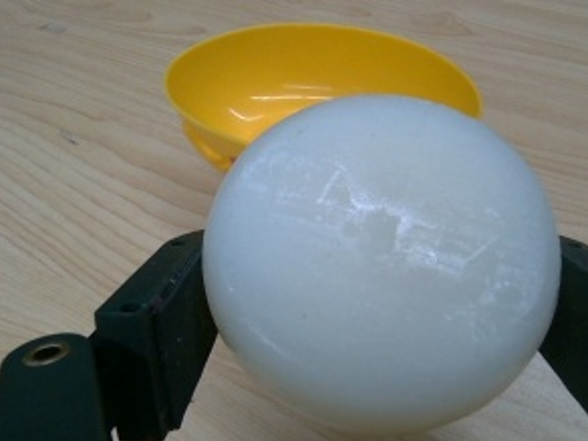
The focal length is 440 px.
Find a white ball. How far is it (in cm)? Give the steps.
Pixel: (383, 240)
Opposite edges: (204, 264), (558, 264)
Size in pixels = 558 - 204 = 354 px
Actual size ~ 6.1 cm
Distance from the camera = focal length * actual size / size in pixels = 440 * 6.1 / 354 = 7.6 cm
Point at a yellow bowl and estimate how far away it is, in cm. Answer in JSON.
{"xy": [264, 69], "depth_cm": 20.2}
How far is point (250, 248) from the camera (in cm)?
7.2
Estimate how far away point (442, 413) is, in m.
0.068
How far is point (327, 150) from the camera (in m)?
0.075
